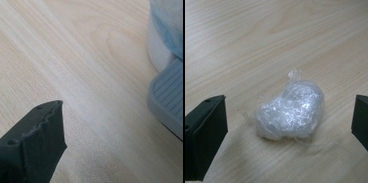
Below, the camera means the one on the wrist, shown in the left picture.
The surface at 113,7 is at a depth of 0.206 metres.
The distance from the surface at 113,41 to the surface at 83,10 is 0.049 metres.
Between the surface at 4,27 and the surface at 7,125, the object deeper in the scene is the surface at 4,27.
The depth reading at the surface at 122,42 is 0.175 metres.
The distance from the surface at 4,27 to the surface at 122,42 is 0.095 metres.
